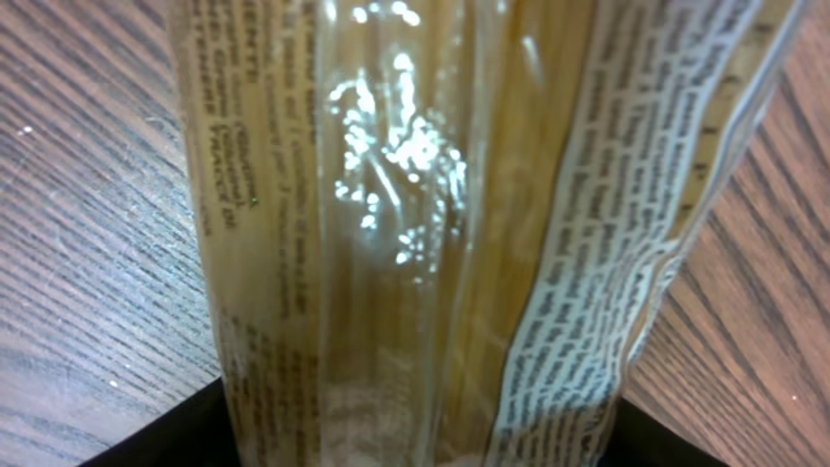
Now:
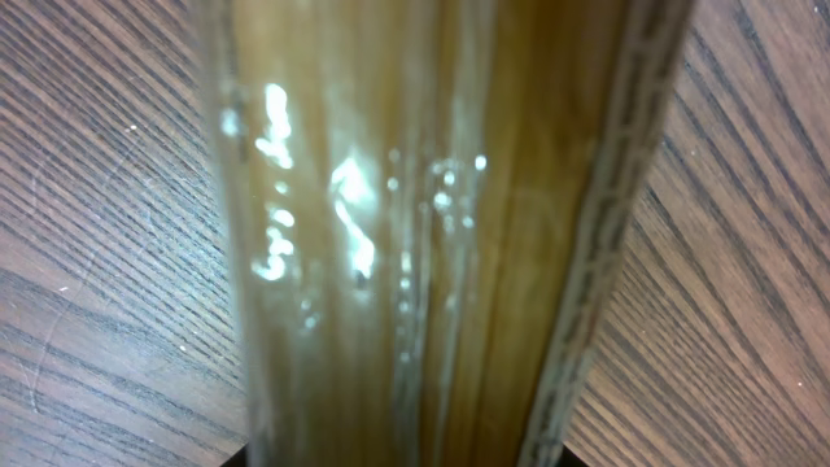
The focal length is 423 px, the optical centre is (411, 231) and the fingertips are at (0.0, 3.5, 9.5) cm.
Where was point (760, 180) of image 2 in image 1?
[761, 184]
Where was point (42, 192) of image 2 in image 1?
out of view
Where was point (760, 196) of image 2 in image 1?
[760, 201]
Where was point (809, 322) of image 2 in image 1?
[806, 334]
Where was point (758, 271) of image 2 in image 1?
[755, 282]
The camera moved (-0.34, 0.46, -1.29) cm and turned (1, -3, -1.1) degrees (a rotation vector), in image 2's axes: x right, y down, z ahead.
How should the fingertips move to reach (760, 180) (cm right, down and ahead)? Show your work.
Same point in image 1: (761, 184)
Lens distortion: small
Corrected for the turn = (761, 184) rotated by (-1, 3, 1.1) degrees = (800, 197)
Disparity in x = 800 - 760 = 40 px
Pixels from centre = 800 - 411 = 389 px
Depth = (focal length * move right - pixels from centre * move ahead) / disparity = (423 * (-0.34) - 389 * (-1.29)) / 40 = (-143.82 - (-501.81)) / 40 = 357.99 / 40 = 8.9 cm
Right of the camera = (x - centre x) * depth / focal length = (760 - 411) * 8.9 / 423 = 7.3 cm
Down from the camera = (y - centre y) * depth / focal length = (180 - 231) * 8.9 / 423 = -1.1 cm
Offset = (right, down, depth) - fingertips = (7.3, -1.1, 8.9) - (0.0, 3.5, 9.5) = (7.3, -4.6, -0.6) cm
Between the fingers? no
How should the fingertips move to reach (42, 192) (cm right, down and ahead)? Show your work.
Same point in image 1: out of view, so can't triangulate
Estimated depth ≈ 9.9 cm
Right of the camera = (x - centre x) * depth / focal length = (42 - 411) * 9.9 / 423 = -8.6 cm
Down from the camera = (y - centre y) * depth / focal length = (192 - 231) * 9.9 / 423 = -0.9 cm
Offset = (right, down, depth) - fingertips = (-8.6, -0.9, 9.9) - (0.0, 3.5, 9.5) = (-8.6, -4.4, 0.4) cm
Between the fingers? no
